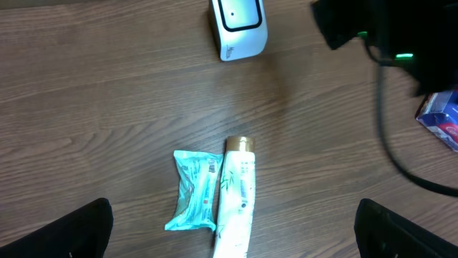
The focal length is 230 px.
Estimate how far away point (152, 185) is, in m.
0.392
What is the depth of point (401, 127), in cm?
48.7
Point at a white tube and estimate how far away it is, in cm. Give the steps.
Location: (237, 189)
Edge pixels: (220, 196), (254, 199)
Span in the image = √((254 - 220)² + (199 - 196)²) = 34 px
Real span ≈ 5.5 cm
Depth = focal length · real span / span in the image = 230 · 5.5 / 34 = 37.2 cm
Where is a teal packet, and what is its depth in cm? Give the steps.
Location: (199, 165)
Edge pixels: (190, 228), (198, 152)
Span in the image = √((198 - 190)² + (228 - 152)²) = 76 px
Real span ≈ 12.0 cm
Depth = focal length · real span / span in the image = 230 · 12.0 / 76 = 36.3 cm
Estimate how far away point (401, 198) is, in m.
0.454
